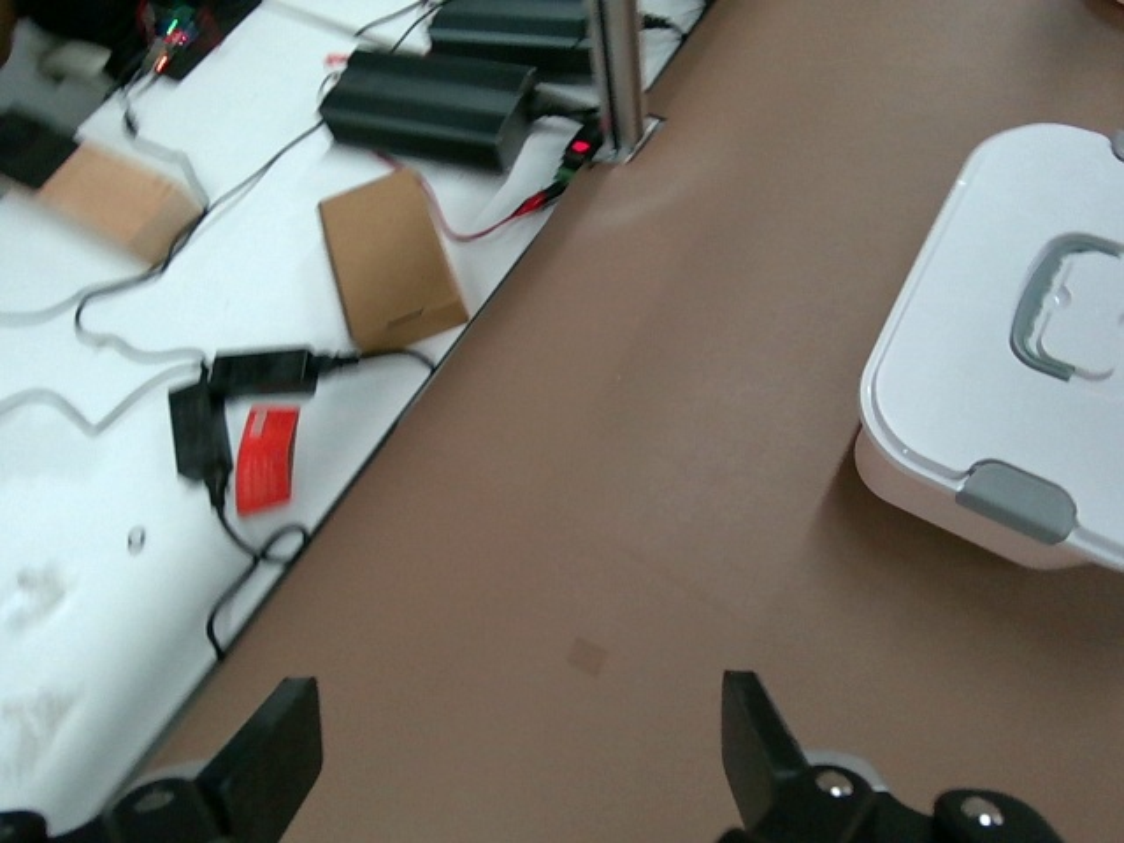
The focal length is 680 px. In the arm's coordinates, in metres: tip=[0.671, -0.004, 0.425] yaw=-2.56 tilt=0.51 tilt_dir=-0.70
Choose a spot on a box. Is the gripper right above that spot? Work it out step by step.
Box: at (993, 378)
Spot straight below the gripper: (644, 702)
Error right in the picture ≈ 0.263 m
Error up in the picture ≈ 0.202 m
Picture right, in the arm's axes = (cos(yaw), sin(yaw)) = (cos(-2.56), sin(-2.56)) = (-0.836, -0.549)
Picture up, in the arm's axes = (-sin(yaw), cos(yaw)) = (0.549, -0.836)
Move = error right * picture right + error up * picture up = 0.263 * (-0.836, -0.549) + 0.202 * (0.549, -0.836) = (-0.109, -0.313) m
Target = tip + move = (0.671, -0.004) + (-0.109, -0.313) = (0.562, -0.317) m
Distance to move = sqrt((-0.109)^2 + (-0.313)^2) = 0.331 m
Lined up (within 0.02 m)? 0.331 >= 0.02, so no
